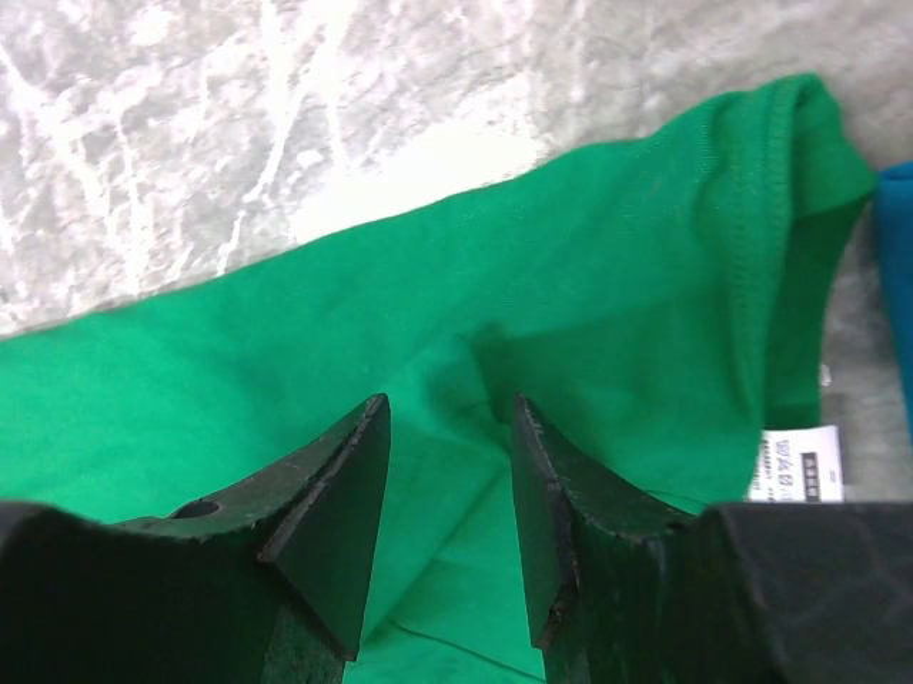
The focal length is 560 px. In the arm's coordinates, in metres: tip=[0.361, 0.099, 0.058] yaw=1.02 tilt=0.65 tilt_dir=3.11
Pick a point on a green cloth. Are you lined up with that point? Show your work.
Green cloth: pixel (638, 284)
Spot straight below the gripper: (493, 362)
Gap right in the image ≈ 0.044 m
Gap up in the image ≈ 0.030 m
Image right, in the arm's axes = (cos(yaw), sin(yaw)) = (cos(1.02), sin(1.02)) = (0.523, 0.852)
Image up, in the arm's axes = (-sin(yaw), cos(yaw)) = (-0.852, 0.523)
Move = gap right · image right + gap up · image up = 0.044 · (0.523, 0.852) + 0.030 · (-0.852, 0.523) = (-0.003, 0.053) m
New position = tip + move = (0.361, 0.099) + (-0.003, 0.053) = (0.358, 0.152) m
Distance to move = √((-0.003)² + 0.053²) = 0.053 m
Lined up (within 0.02 m)? 0.053 ≥ 0.02, so no
